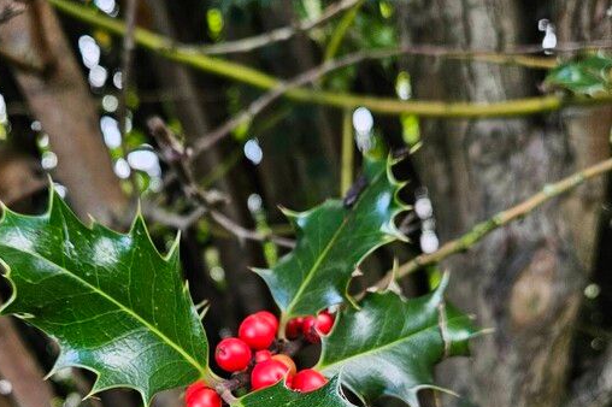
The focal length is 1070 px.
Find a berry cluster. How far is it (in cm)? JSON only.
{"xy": [260, 360], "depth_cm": 23.4}
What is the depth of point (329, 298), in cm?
24.8
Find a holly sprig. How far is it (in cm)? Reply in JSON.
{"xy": [263, 379], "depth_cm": 22.6}
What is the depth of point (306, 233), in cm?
26.4
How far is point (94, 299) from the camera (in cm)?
21.8
